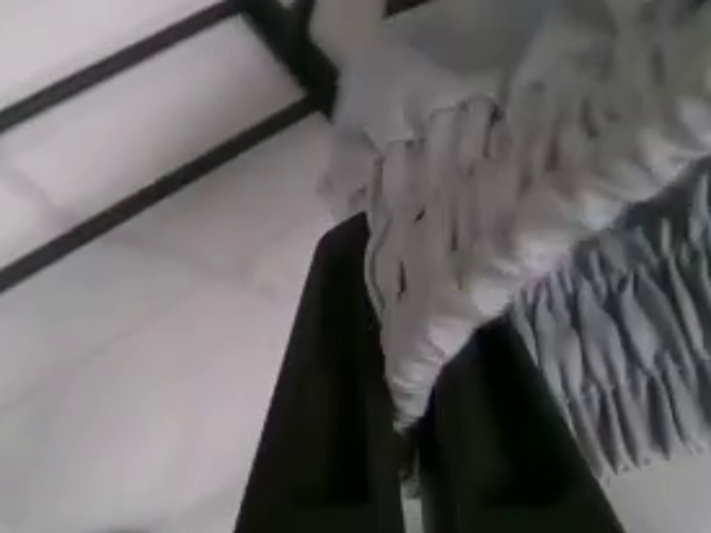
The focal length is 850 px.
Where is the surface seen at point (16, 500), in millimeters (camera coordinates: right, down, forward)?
(-289, 199, 698)

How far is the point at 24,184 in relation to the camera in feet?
2.572

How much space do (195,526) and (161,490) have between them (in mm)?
43

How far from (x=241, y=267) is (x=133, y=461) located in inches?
8.17

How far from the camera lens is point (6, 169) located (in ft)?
2.575

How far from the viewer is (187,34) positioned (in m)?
0.880

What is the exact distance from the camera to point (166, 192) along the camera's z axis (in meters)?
0.817

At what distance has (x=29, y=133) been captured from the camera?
0.802 m

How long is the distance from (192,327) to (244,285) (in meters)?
0.064

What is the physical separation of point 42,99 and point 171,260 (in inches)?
8.23

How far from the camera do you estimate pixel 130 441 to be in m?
0.733

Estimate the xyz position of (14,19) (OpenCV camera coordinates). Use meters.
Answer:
(-0.351, -0.254, 0.841)

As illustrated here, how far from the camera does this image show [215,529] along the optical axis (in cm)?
71.7

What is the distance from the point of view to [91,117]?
0.825m

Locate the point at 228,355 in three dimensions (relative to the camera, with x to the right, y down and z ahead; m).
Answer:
(-0.119, 0.083, 0.779)

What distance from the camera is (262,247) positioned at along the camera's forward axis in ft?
2.698
